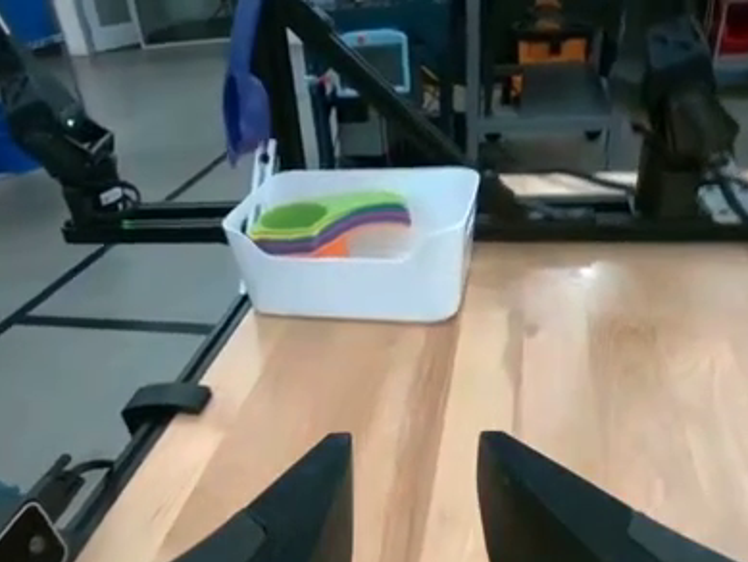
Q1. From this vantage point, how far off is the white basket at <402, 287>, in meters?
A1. 0.471

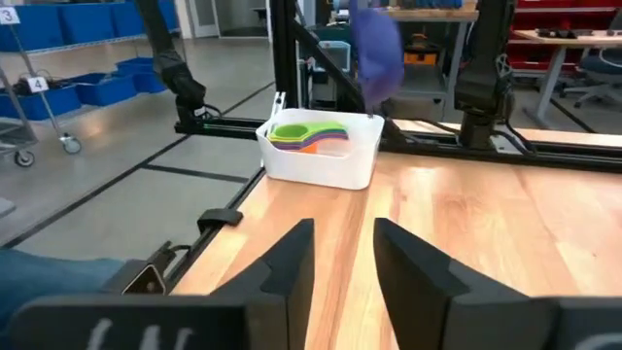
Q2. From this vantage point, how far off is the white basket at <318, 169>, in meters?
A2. 0.493

